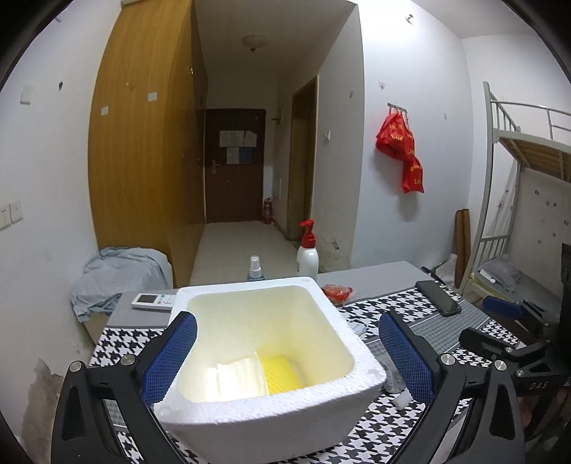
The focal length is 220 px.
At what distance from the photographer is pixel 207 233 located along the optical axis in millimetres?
3276

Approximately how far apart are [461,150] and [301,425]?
2558 mm

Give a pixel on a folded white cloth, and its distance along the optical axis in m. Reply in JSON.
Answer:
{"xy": [241, 378], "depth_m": 0.259}

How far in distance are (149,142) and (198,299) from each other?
50.50 inches

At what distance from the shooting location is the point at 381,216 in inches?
60.53

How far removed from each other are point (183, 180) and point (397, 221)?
1.885 meters

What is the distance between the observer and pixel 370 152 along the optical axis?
1327 mm

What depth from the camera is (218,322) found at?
256mm

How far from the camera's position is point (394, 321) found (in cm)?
9.4

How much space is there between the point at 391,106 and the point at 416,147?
0.403 m

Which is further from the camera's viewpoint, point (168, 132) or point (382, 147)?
point (382, 147)

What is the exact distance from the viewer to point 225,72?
2.589m

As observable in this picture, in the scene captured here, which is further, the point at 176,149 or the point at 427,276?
the point at 176,149

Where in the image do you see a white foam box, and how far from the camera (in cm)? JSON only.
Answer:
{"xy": [271, 410], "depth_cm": 11.4}

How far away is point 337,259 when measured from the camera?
1.807 m

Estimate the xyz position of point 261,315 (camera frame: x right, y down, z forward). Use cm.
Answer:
(-3.3, 8.6, 27.1)

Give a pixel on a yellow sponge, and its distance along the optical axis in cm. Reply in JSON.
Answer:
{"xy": [280, 375], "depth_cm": 27.4}

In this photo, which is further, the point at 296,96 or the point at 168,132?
the point at 296,96

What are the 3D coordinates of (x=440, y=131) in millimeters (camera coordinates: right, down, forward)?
(1390, -1056, 1416)

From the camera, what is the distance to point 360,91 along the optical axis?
1.188 metres
